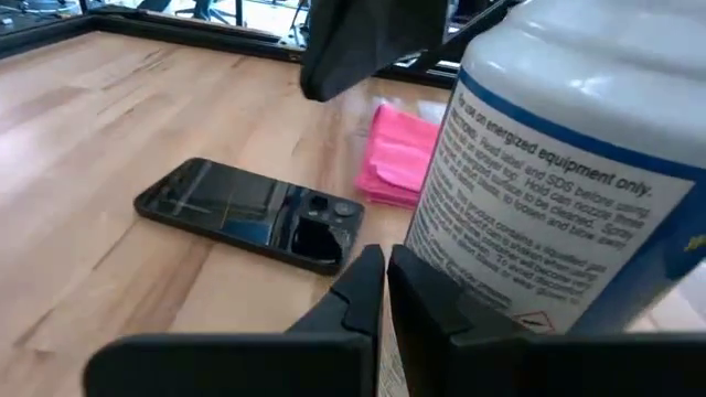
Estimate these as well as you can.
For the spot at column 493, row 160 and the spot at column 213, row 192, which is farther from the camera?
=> the spot at column 213, row 192
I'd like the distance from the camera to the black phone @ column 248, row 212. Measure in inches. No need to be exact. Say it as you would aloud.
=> ten inches
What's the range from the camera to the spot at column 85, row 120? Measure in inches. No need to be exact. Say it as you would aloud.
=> thirteen inches
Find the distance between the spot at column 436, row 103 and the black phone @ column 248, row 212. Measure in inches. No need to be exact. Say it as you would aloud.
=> fifteen inches
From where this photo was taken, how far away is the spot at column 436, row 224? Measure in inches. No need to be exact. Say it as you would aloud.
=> four inches
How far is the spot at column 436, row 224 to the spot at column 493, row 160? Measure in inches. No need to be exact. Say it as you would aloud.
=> one inch
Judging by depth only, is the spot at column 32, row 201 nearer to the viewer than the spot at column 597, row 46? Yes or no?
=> no
